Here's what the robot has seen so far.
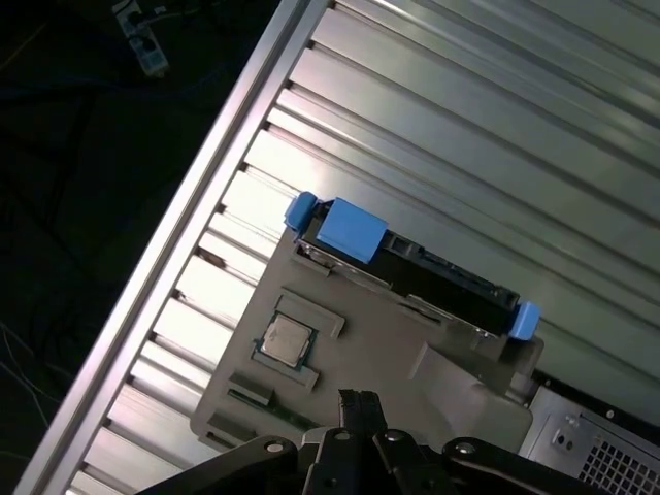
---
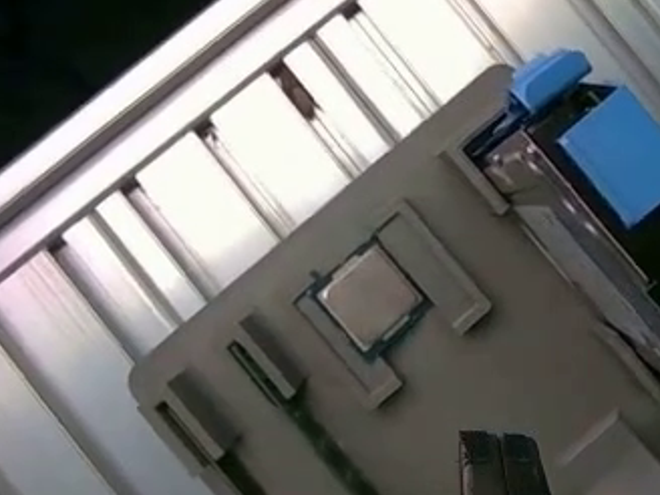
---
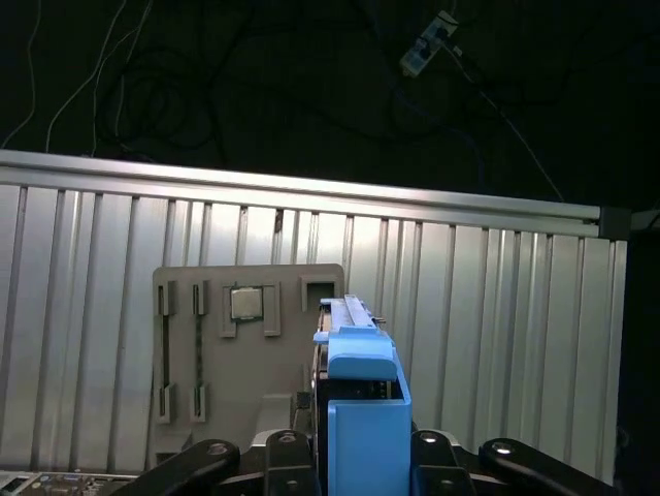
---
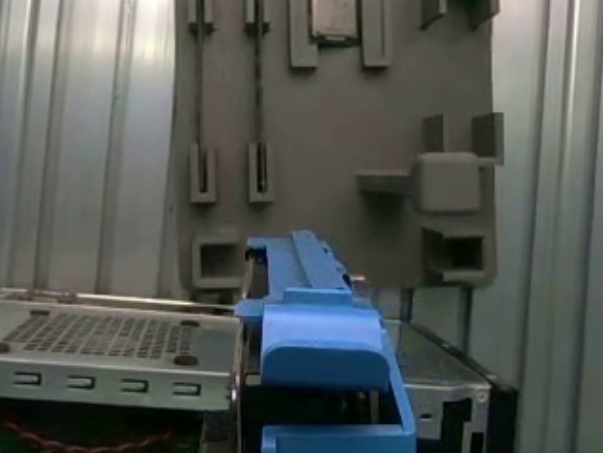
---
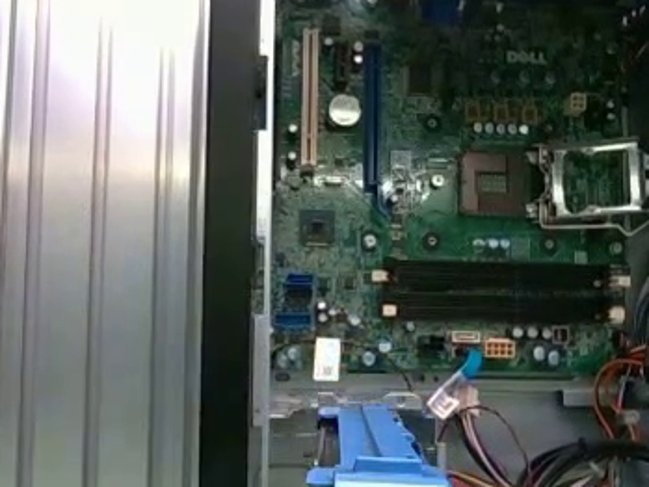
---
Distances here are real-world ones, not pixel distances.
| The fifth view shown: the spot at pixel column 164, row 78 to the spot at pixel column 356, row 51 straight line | 12.4cm |
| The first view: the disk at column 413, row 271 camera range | 18.3cm |
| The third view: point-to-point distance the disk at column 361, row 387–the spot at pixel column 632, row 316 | 159.6cm |
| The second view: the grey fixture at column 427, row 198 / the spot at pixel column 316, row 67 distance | 7.4cm |
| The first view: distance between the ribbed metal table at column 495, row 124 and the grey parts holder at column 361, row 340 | 21.4cm |
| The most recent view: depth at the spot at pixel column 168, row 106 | 48.4cm |
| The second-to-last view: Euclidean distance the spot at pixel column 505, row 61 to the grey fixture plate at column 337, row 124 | 12.5cm |
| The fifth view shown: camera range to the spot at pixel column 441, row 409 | 43.6cm |
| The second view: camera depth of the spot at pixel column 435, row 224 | 32.6cm |
